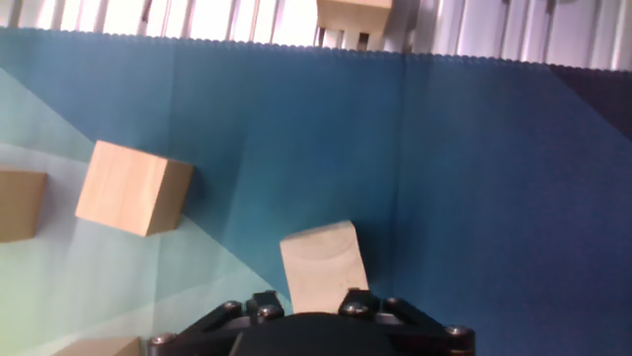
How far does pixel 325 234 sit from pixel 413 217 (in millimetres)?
98

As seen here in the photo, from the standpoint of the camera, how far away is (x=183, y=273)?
395mm

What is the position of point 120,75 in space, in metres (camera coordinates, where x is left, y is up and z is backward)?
(0.179, 0.088, -0.404)

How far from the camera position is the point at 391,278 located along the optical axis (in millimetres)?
391

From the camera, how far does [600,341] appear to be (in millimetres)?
385

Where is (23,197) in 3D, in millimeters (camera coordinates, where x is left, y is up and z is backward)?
(250, -20, -378)

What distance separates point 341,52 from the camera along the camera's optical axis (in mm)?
402

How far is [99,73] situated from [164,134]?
0.268 ft

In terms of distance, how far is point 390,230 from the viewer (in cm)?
39.3

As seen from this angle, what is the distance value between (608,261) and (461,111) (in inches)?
7.12

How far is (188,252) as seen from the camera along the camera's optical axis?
0.40 metres

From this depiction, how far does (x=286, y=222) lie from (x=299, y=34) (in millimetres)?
169

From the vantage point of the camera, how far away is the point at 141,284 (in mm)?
395

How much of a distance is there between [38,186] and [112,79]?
0.11 metres

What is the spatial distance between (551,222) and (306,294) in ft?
0.73

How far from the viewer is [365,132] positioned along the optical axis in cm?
39.7

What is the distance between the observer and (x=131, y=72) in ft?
1.33

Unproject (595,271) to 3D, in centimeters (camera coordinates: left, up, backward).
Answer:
(-23.9, -8.4, -38.7)
